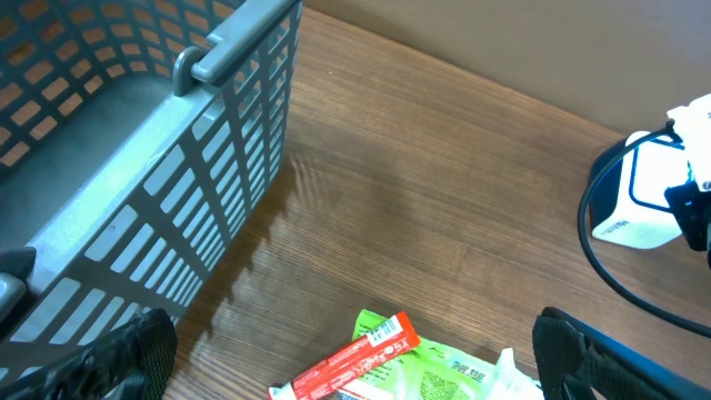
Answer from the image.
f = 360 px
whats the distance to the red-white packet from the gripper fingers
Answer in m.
0.263

